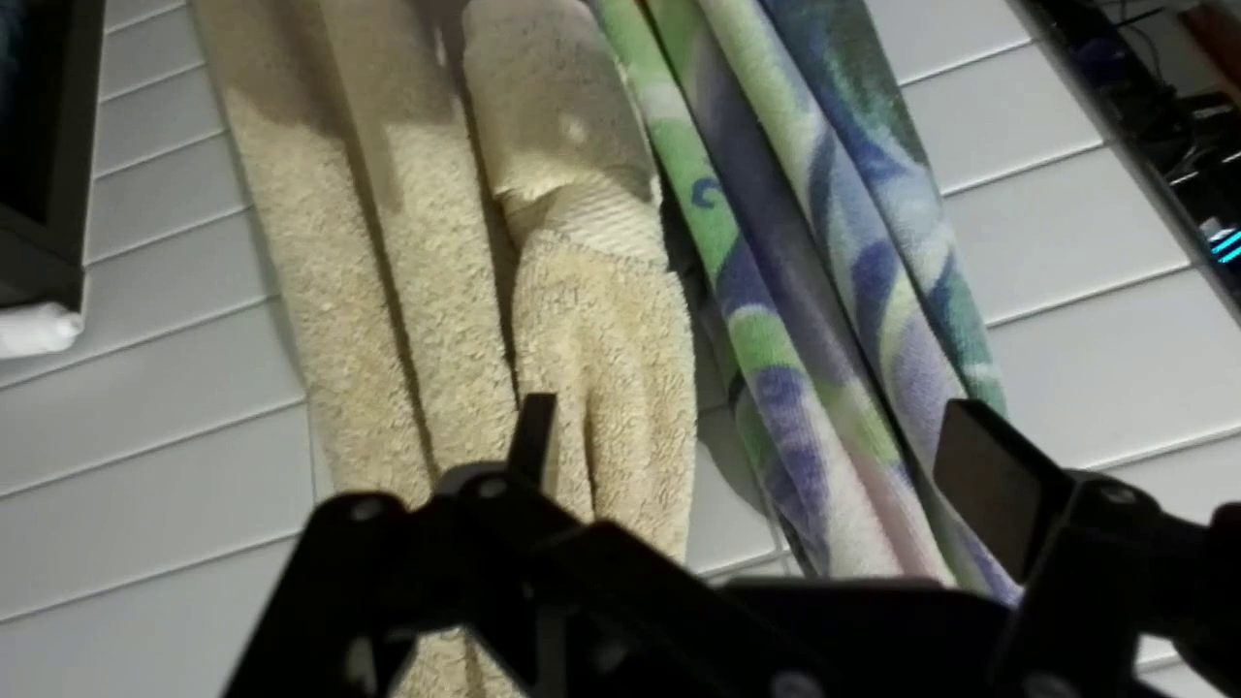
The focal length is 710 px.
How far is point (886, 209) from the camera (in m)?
0.239
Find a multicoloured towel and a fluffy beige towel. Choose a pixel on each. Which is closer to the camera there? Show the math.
Multicoloured towel: at (903, 350), depth ≈ 22.0 cm
Fluffy beige towel: at (601, 318), depth ≈ 26.0 cm
Comparison: 22.0 < 26.0
Closer to the camera: multicoloured towel
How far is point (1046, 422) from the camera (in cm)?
31.7
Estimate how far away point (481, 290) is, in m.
0.254
